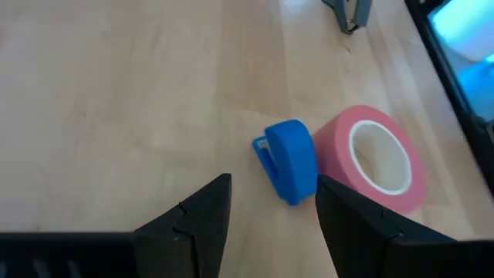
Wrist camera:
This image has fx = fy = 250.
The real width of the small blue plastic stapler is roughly 0.025 metres.
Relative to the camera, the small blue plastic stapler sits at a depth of 0.109 metres.
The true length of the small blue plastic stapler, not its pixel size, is 0.036 metres.
